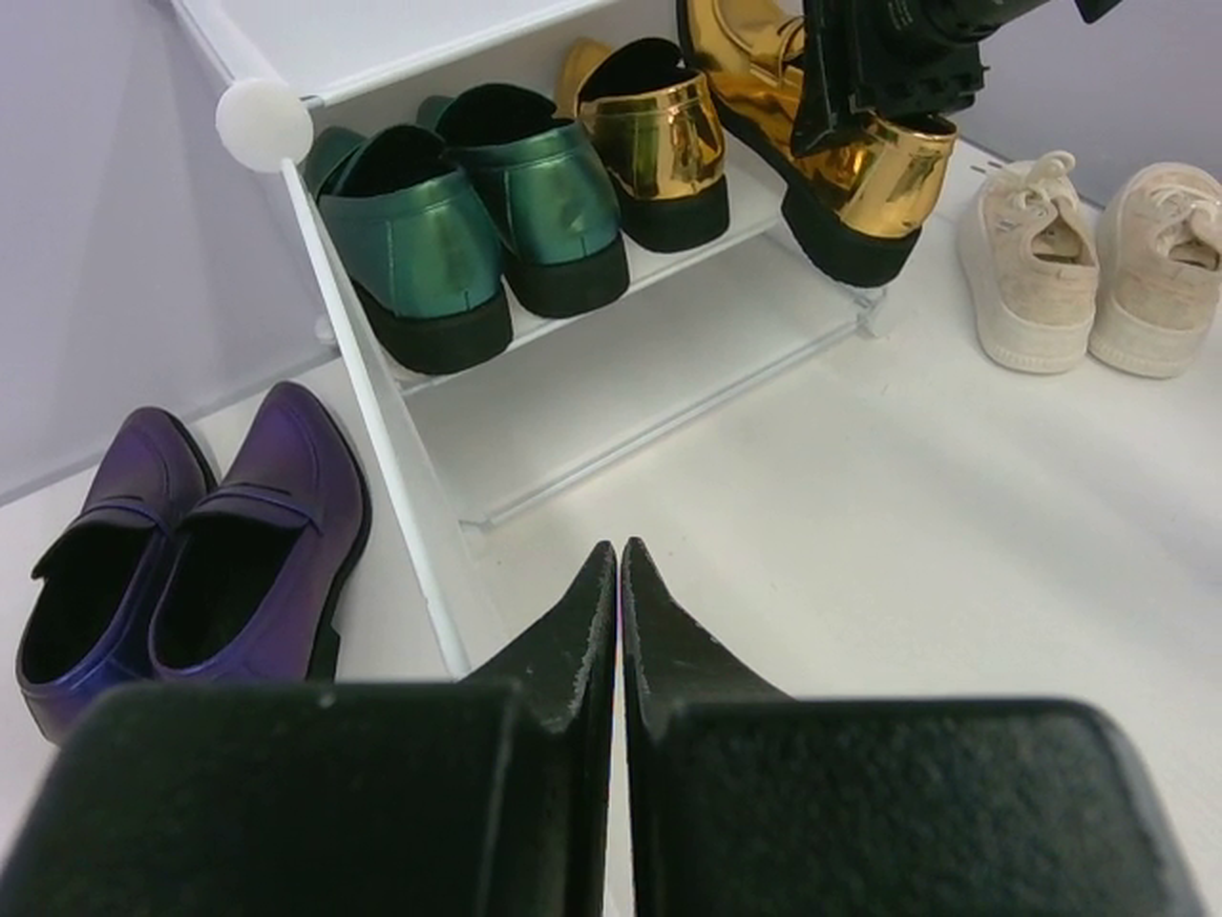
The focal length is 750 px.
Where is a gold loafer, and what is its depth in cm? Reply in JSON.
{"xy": [646, 113], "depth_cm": 46.9}
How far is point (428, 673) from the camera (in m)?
0.49
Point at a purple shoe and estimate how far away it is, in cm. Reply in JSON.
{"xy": [104, 572], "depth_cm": 48.2}
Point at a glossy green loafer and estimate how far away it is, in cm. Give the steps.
Position in the image: (409, 224)
Edge pixels: (369, 138), (473, 364)
Apparent size = sqrt((473 - 369)^2 + (364 - 138)^2) = 249 px
Actual size ≈ 14.1 cm
Depth = focal length * actual size / apparent size = 750 * 14.1 / 249 = 42.5 cm
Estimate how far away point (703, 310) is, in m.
0.69
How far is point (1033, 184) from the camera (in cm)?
65.9
